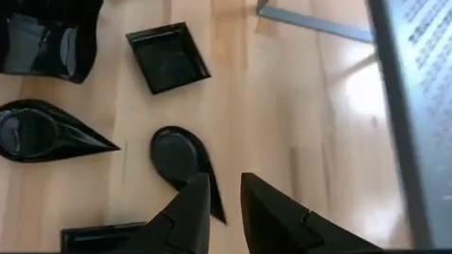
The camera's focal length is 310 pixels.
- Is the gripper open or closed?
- Partly open
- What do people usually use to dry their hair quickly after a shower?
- A hair dryer
- Can you estimate how far the small teardrop plate at <177, 154> is from the deeper wavy-edged dish at <30, 27>, in m? No need to be exact.
- 0.16 m
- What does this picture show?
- It shows a gripper above a wooden surface with shiny black dishes on it and a grey panel to one side.
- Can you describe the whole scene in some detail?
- Several glossy black dishes are spread out on a light wooden surface, including square and teardrop shapes. Dark gripper fingers reach in from the bottom edge. On the right there is a grey metallic panel that looks perforated.
